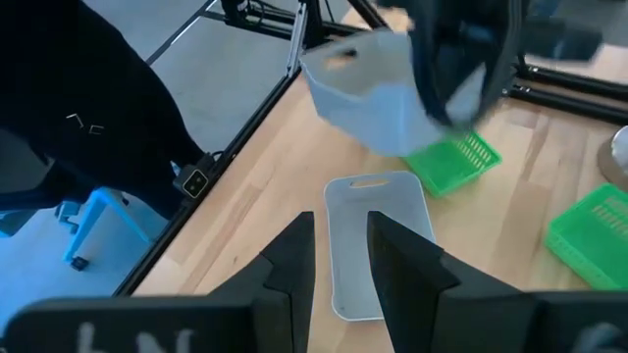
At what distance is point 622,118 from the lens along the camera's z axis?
518mm

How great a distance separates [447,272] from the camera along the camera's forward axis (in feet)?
0.21

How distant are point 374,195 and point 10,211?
118.5 cm

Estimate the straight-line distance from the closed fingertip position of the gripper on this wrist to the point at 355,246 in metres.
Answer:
0.39

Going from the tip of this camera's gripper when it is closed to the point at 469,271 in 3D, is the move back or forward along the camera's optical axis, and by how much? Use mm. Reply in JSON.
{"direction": "back", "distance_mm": 44}

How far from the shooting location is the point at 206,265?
0.52m

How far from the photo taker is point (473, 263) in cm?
45.4

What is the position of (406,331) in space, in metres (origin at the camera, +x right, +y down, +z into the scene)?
(0.022, 0.037, 0.074)

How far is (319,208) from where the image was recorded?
21.22 inches

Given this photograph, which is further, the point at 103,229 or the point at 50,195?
the point at 103,229

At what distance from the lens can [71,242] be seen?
1332mm

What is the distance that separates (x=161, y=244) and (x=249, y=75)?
1662 mm

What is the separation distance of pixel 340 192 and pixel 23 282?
1821 mm

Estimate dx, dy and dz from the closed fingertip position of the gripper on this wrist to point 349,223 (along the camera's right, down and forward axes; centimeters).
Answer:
(4.5, 5.7, 40.2)

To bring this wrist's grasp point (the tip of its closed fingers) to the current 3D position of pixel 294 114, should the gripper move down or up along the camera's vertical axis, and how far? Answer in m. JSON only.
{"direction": "up", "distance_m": 0.147}

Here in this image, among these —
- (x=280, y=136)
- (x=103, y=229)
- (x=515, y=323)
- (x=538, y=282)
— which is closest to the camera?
(x=515, y=323)

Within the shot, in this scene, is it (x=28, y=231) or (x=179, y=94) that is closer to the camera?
(x=28, y=231)

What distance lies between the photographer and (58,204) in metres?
1.01

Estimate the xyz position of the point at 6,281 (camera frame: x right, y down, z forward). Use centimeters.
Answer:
(-149.8, 51.2, 151.3)

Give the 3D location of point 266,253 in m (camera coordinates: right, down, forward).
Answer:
(-0.011, 0.018, 0.073)

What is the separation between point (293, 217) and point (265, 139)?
0.18 metres

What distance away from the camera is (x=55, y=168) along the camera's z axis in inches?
37.89

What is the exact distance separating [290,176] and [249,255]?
15.9cm

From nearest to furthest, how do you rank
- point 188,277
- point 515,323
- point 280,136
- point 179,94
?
point 515,323 < point 188,277 < point 280,136 < point 179,94

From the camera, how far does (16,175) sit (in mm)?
962

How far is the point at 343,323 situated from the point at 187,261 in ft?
0.92

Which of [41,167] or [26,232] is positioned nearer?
[41,167]
